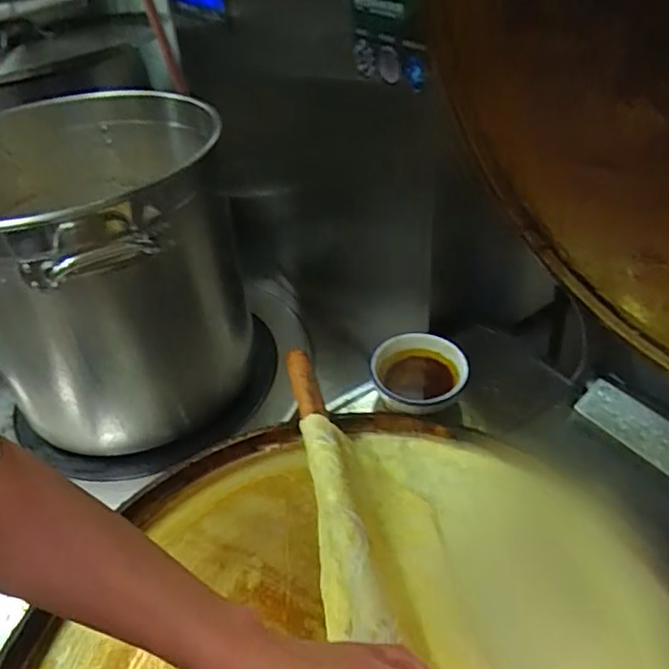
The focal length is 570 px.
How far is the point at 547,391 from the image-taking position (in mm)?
681

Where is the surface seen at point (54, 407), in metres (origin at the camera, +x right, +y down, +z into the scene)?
(-0.376, 0.098, 0.766)

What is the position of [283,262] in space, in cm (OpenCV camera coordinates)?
(-11.3, -16.0, 127.2)

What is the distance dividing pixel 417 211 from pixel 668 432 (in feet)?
1.903

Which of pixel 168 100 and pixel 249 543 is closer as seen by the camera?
pixel 249 543

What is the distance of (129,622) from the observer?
1.084 ft

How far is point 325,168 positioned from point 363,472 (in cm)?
60.0

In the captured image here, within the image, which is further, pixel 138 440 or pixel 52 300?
pixel 138 440

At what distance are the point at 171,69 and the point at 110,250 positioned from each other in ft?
1.955

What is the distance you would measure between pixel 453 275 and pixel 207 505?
2.521 feet

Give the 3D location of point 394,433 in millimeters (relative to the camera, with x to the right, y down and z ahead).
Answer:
(61, 102, 588)

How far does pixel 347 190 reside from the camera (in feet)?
3.343

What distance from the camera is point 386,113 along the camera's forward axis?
0.729 metres

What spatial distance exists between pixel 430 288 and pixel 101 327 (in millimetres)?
698

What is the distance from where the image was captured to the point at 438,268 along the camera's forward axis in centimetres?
115.3

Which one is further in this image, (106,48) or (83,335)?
(106,48)

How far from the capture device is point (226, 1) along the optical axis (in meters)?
0.810

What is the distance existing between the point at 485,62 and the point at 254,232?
80.2 cm

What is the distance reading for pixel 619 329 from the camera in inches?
20.27

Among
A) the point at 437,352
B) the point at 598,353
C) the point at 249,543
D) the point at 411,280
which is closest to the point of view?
the point at 249,543

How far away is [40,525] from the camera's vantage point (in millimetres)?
319

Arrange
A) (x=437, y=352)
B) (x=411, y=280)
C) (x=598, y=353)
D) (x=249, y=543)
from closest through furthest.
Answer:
(x=249, y=543), (x=598, y=353), (x=437, y=352), (x=411, y=280)

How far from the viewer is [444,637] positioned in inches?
16.98
